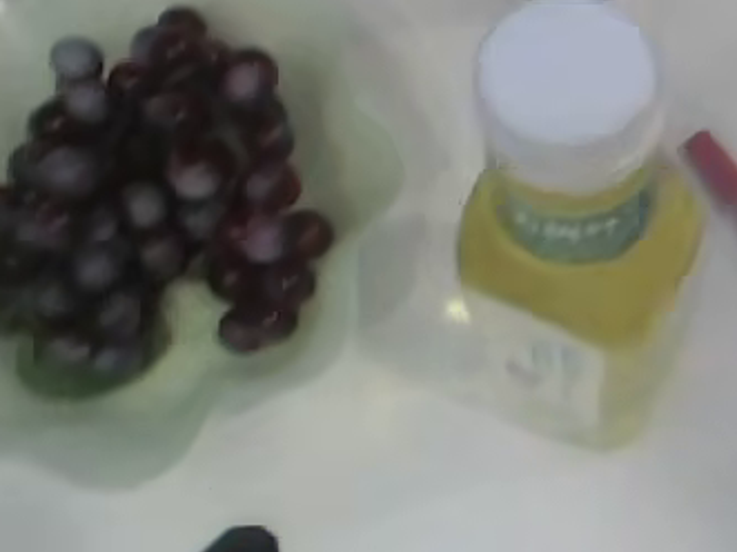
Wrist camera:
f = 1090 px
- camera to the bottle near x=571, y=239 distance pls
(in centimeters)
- 25.4 cm.
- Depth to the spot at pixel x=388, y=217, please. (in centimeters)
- 44.2 cm.
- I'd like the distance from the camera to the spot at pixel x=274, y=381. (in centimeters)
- 42.2 cm.
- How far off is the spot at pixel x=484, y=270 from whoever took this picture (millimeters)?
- 283 mm.
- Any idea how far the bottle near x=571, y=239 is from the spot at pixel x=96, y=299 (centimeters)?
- 23.1 cm.
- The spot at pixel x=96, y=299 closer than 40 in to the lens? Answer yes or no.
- Yes.
